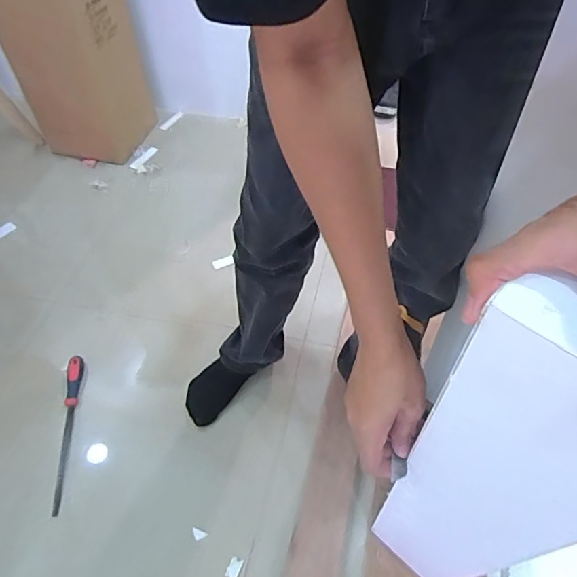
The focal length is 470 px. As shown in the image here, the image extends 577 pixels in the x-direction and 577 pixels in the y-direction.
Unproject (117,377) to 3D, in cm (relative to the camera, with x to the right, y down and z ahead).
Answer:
(-35.8, 18.6, 97.7)

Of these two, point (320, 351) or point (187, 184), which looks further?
point (187, 184)

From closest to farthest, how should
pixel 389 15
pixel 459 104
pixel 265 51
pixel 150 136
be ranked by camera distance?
pixel 265 51, pixel 389 15, pixel 459 104, pixel 150 136

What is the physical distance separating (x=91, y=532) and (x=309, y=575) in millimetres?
372

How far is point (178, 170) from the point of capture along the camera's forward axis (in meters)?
1.38

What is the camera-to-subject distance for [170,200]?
1.31m

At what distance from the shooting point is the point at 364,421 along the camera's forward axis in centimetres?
41.0

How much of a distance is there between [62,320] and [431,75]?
933mm

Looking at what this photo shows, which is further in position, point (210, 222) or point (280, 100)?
point (210, 222)

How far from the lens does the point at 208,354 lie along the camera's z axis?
38.73 inches

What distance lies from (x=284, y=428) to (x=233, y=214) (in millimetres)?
586

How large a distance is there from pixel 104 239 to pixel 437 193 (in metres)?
0.99

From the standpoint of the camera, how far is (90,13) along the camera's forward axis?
47.15 inches

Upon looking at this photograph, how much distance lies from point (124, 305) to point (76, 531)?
0.49 meters

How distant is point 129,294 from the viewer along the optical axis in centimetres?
113.0

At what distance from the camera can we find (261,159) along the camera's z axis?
1.845 ft

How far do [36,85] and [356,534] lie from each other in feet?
4.45

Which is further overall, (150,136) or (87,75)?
(150,136)

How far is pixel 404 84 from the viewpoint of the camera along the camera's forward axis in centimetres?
52.8

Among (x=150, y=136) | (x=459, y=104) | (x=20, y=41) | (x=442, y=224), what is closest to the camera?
(x=459, y=104)

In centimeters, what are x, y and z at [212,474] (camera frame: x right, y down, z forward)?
(-13.7, 33.4, 83.6)

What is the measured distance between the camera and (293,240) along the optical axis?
2.140 ft

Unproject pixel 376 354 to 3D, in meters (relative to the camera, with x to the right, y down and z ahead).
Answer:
(0.075, 0.056, 0.396)
